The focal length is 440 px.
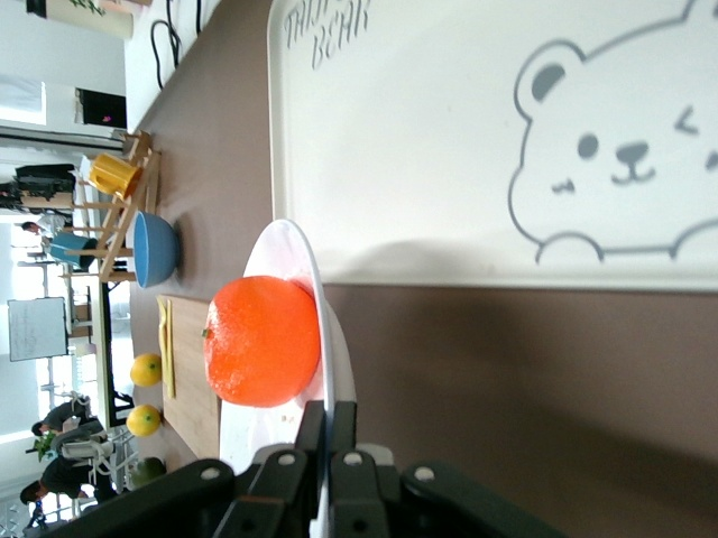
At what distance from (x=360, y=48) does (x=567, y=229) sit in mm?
202

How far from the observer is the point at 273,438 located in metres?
0.252

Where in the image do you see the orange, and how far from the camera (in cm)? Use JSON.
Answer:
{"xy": [261, 340], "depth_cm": 20.0}

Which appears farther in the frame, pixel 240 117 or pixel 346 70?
pixel 240 117

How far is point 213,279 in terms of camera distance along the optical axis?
0.589m

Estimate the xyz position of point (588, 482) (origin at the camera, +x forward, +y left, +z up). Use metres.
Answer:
(0.189, -0.099, -0.093)

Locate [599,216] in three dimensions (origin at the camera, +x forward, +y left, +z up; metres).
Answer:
(0.180, -0.099, 0.023)

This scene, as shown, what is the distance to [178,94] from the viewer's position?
69.6cm

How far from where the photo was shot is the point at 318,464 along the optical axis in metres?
0.135

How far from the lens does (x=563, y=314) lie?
19.5 centimetres

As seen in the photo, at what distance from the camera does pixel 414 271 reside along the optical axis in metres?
0.270

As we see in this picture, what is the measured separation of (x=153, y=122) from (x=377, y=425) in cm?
79.7

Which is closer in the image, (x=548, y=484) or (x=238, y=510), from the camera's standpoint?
(x=238, y=510)

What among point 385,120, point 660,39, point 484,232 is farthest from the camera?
point 385,120

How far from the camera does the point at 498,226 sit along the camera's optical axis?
0.722 feet

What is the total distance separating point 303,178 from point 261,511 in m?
0.317

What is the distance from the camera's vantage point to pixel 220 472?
0.110m

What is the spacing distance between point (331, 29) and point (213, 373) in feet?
0.897
